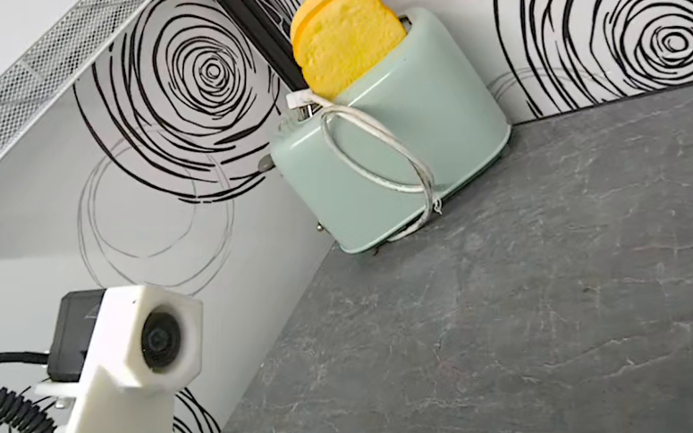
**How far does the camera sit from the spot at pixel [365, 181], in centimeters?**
The distance from the camera to the spot at pixel [365, 181] is 68.7 cm.

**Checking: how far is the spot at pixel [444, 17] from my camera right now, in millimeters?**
The depth of the spot at pixel [444, 17] is 672 mm.

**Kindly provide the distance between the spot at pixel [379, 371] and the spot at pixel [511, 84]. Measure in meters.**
The vector from the spot at pixel [379, 371] to the spot at pixel [511, 84] has a length of 0.333 m.

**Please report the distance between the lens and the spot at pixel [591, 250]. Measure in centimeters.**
From where the picture was taken, the spot at pixel [591, 250] is about 54.6 cm away.

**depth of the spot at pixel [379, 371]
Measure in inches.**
The camera sees the spot at pixel [379, 371] at a depth of 22.2 in.

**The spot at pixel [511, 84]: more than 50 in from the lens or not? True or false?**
False.

